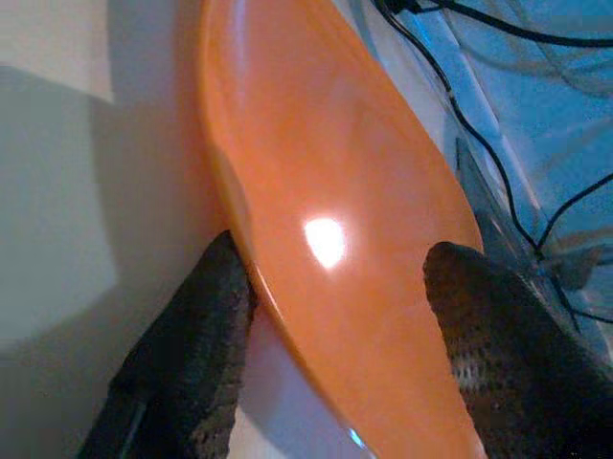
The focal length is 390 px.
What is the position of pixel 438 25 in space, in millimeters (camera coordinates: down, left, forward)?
(-229, -137, 423)

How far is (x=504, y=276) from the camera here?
0.077m

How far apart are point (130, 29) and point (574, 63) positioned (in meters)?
0.485

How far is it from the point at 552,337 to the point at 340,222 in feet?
0.331

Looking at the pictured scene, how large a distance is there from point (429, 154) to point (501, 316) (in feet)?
0.663

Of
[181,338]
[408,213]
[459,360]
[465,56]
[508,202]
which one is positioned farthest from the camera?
[508,202]

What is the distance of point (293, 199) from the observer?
5.43 inches

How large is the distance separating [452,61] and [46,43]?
17.66 inches

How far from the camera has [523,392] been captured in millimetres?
63

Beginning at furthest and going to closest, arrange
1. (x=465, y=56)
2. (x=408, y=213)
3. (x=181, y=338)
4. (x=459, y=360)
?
(x=465, y=56)
(x=408, y=213)
(x=459, y=360)
(x=181, y=338)

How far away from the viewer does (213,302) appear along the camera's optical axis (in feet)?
0.221

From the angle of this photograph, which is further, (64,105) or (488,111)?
(488,111)

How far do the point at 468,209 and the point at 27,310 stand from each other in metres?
0.252

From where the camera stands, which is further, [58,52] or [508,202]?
[508,202]

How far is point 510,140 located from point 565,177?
0.299 ft

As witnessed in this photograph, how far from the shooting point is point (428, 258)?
103mm

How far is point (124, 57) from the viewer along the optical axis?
0.102m

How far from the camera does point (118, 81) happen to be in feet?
0.325

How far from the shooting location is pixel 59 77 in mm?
88

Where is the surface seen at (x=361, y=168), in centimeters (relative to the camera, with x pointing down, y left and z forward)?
(-3.1, -2.3, 19.1)

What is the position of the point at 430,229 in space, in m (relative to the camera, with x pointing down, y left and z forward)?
(-0.001, -0.069, 0.228)

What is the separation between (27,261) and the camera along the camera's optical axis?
0.073 meters

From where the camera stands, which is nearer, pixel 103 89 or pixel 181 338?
pixel 181 338
